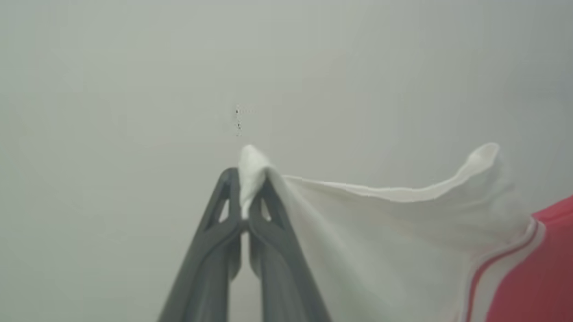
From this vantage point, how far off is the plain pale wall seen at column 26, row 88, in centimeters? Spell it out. fifty-five centimetres
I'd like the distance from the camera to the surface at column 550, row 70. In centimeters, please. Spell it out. seventy-two centimetres
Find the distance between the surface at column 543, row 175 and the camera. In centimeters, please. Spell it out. sixty-seven centimetres
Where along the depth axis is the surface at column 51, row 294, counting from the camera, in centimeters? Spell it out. fifty-five centimetres
